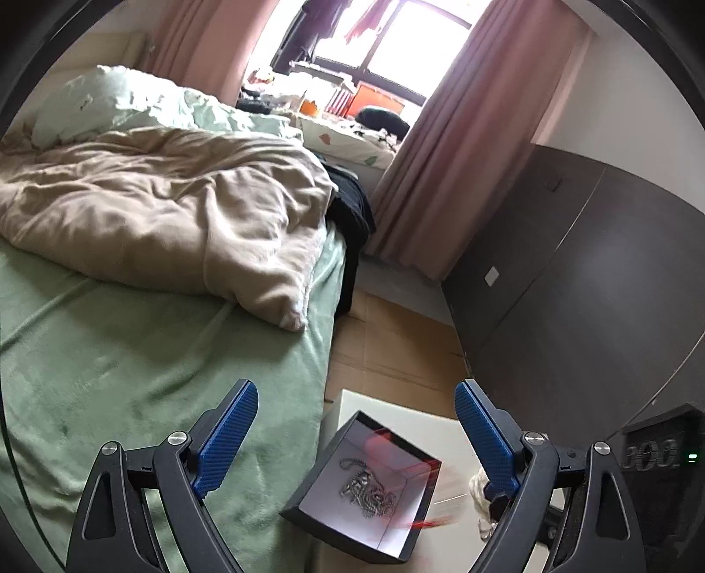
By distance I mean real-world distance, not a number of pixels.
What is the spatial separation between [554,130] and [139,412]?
196.5 cm

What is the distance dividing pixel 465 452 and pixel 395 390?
2.138 ft

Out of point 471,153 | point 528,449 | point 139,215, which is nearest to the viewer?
point 528,449

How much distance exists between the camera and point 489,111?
1.040 m

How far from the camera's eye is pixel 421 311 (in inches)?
57.41

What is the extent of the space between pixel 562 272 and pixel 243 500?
1.178 m

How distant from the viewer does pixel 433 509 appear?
0.239 metres

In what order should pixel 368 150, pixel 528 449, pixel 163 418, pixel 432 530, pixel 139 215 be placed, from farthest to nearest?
pixel 368 150
pixel 139 215
pixel 432 530
pixel 163 418
pixel 528 449

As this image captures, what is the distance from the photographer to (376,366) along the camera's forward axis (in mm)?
1013

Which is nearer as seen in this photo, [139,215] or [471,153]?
[139,215]

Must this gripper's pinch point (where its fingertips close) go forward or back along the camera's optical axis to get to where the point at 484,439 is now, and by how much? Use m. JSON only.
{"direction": "back", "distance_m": 0.048}

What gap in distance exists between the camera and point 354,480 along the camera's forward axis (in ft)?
0.773

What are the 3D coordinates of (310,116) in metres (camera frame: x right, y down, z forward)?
(-0.286, -1.240, 1.433)

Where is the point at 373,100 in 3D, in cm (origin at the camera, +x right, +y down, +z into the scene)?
(15.5, -168.6, 174.3)

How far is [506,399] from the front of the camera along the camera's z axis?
3.027 ft

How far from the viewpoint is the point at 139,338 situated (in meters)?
0.237

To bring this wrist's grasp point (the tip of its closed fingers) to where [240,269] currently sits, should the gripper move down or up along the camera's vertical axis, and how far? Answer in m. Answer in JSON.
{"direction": "up", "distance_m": 0.080}

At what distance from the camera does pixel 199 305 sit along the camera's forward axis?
31.0 centimetres

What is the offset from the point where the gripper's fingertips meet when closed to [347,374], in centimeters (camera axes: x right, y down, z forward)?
(-2.4, 20.3, 80.1)

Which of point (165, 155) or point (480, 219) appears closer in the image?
point (165, 155)

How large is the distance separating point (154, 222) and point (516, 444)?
0.414m

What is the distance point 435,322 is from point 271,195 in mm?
1170

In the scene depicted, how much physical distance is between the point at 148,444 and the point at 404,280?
1.575 meters

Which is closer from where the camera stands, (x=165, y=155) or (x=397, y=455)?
(x=397, y=455)

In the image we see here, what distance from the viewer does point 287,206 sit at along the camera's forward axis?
519mm

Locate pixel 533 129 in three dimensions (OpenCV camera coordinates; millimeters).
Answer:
(1041, -1034, 1072)

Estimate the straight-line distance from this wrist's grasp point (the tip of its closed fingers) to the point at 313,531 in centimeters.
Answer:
16.3
